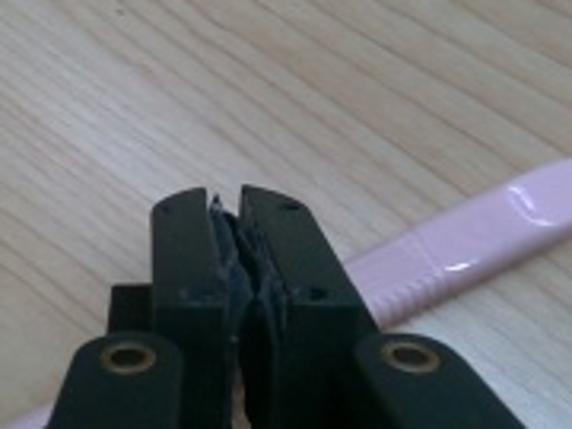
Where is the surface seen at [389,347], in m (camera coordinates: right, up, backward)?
(0.010, -0.014, -0.075)

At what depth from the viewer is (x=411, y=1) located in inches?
5.94

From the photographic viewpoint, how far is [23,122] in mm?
137

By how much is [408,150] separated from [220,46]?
0.145 ft

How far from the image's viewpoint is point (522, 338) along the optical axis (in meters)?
0.122

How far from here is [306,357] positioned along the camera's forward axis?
0.250 feet

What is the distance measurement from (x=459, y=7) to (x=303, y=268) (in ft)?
0.296

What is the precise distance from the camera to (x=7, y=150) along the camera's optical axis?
13.4cm

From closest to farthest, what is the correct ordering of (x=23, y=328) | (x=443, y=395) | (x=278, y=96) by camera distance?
(x=443, y=395) < (x=23, y=328) < (x=278, y=96)

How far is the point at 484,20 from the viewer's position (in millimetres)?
149

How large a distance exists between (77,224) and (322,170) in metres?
0.048

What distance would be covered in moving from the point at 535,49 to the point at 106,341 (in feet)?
0.364

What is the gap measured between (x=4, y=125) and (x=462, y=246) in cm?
9.2

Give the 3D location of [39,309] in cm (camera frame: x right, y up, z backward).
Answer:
(-4.5, -1.7, -12.1)

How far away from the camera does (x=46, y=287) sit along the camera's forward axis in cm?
12.3

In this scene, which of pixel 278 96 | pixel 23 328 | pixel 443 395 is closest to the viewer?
pixel 443 395

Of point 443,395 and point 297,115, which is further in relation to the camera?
point 297,115

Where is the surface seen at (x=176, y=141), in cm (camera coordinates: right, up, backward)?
(-2.2, 1.5, -13.6)

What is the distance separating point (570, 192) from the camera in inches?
5.25

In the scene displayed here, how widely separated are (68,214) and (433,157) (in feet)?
0.230

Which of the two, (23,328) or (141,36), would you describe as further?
(141,36)

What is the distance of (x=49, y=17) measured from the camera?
0.148 meters

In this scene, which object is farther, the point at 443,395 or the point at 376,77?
the point at 376,77
